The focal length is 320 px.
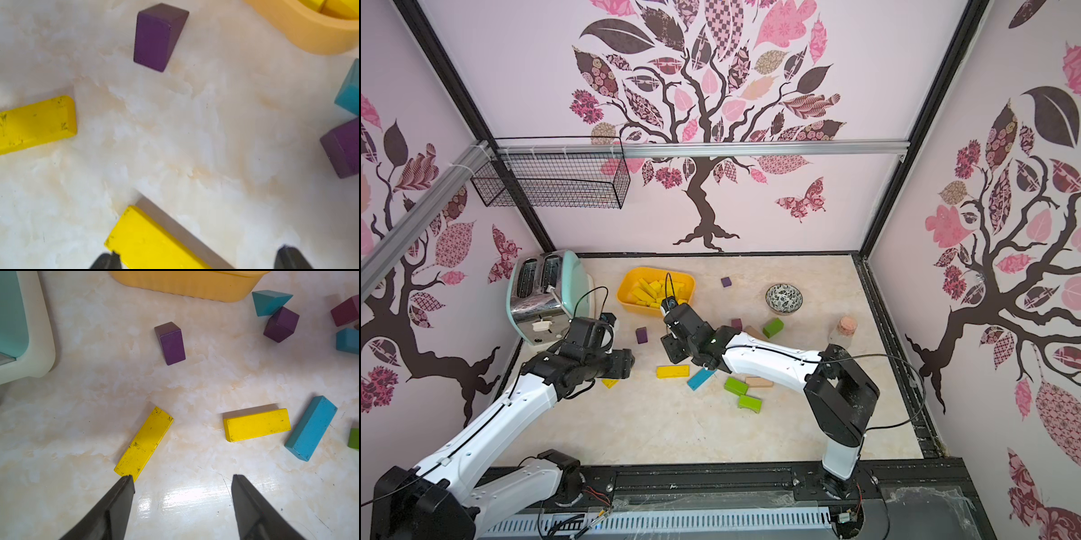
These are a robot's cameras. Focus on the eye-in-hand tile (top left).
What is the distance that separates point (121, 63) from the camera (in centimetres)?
27.0

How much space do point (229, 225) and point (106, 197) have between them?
0.303 feet

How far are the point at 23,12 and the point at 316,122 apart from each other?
0.907 ft

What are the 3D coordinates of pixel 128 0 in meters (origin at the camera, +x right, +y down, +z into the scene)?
(-0.047, -0.116, 0.282)

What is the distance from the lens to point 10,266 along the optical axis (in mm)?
251

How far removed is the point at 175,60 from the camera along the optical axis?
0.863 ft

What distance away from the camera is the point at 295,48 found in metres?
0.249

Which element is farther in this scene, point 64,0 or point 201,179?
point 64,0

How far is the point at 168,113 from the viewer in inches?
10.03

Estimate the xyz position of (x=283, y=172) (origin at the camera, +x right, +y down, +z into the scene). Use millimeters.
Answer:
(76, 25, 232)

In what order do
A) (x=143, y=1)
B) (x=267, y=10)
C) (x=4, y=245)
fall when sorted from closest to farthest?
(x=267, y=10)
(x=4, y=245)
(x=143, y=1)

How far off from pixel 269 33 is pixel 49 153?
0.661 ft

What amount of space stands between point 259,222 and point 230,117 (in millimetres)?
73

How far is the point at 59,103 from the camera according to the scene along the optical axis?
255 millimetres

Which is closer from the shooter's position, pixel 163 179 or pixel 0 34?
pixel 163 179

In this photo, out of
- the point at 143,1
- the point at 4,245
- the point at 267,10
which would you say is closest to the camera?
the point at 267,10

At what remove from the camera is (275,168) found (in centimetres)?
23.3

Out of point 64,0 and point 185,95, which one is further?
point 64,0

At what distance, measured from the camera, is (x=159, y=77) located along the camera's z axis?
0.861 ft

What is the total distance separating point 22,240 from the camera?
0.831 feet

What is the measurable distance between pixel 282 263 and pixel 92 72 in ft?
0.731

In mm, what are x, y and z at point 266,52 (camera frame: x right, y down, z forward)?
(72, -64, 253)

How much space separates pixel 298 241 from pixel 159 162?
0.360 ft
